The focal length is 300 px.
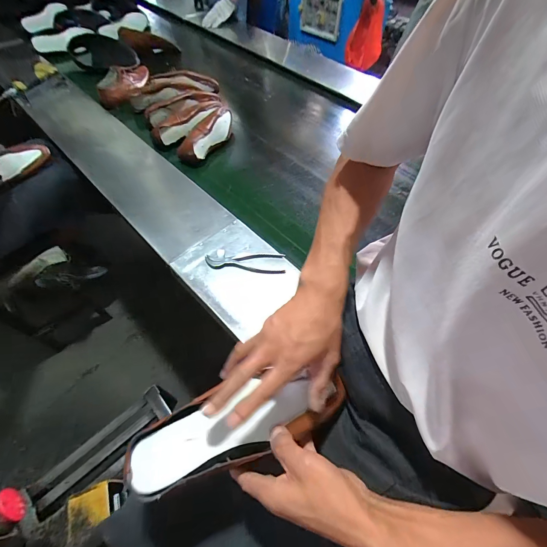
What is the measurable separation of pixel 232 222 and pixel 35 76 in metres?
1.047

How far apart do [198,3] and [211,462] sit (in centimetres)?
215.2

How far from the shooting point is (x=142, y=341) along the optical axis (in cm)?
130.4

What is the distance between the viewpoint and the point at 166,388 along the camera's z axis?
119.4 centimetres

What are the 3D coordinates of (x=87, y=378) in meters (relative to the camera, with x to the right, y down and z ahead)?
(-0.775, 0.437, 1.238)

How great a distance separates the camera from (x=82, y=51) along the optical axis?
1325mm

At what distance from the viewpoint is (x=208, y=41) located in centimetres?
151.7

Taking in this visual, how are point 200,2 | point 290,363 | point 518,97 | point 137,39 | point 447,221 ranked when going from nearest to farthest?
point 518,97, point 447,221, point 290,363, point 137,39, point 200,2

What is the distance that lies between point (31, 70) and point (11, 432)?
1356 millimetres

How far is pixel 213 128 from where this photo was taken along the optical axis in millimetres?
992

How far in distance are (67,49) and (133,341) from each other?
52.87 inches

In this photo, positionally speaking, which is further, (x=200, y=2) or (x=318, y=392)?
(x=200, y=2)

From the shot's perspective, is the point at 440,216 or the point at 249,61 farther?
the point at 249,61

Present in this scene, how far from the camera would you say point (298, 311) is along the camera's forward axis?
13.76 inches

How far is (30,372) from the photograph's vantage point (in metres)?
1.185

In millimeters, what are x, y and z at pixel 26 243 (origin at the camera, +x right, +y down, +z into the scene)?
(-878, -106, 1053)

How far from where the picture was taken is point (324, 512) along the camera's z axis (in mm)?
274

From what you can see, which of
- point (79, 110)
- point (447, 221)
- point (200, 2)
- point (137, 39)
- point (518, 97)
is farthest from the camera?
point (200, 2)

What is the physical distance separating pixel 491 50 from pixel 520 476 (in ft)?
1.114

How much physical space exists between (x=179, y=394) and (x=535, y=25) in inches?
51.30

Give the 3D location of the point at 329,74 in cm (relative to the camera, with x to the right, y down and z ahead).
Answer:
(24.6, -87.1, 129.7)

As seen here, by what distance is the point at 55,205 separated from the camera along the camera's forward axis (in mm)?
1010

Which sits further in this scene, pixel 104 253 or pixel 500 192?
pixel 104 253
